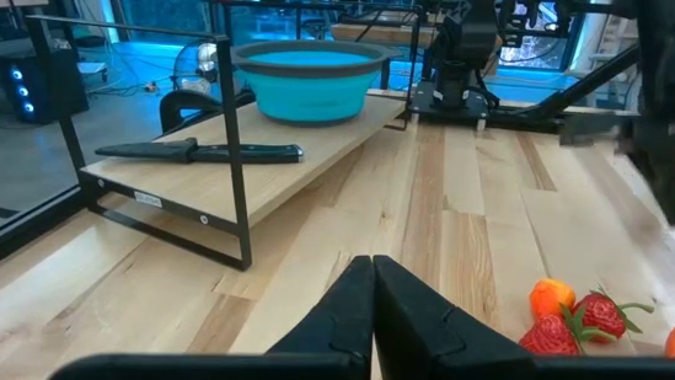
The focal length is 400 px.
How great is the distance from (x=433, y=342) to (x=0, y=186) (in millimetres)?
2832

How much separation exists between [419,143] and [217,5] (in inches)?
146.02

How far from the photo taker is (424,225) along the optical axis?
39.5cm

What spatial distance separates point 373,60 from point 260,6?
3494 millimetres

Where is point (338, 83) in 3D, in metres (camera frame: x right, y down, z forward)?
(0.002, -0.121, 0.456)

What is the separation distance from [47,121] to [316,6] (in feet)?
7.602

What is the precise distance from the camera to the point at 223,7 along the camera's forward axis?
366.8 cm

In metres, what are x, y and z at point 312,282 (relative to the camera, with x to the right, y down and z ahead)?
(-0.019, 0.074, 0.317)

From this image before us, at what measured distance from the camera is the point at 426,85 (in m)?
0.726

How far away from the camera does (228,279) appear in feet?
1.042

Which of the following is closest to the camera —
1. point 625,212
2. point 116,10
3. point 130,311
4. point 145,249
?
point 130,311

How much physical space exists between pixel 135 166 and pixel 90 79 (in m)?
4.004

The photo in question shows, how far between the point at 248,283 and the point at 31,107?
3.610m

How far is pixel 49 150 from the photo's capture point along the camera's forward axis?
8.659 ft

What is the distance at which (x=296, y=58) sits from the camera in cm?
58.3

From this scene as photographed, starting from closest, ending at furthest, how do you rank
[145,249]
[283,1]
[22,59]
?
[145,249]
[22,59]
[283,1]

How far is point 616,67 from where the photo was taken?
0.582 m

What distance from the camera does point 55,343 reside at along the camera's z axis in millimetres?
258

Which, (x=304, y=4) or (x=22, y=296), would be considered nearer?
(x=22, y=296)

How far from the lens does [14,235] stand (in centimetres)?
34.7

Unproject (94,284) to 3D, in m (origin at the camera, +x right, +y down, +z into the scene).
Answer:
(-0.190, 0.074, 0.309)

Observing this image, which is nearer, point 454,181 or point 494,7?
point 454,181

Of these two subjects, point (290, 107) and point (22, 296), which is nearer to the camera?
point (22, 296)
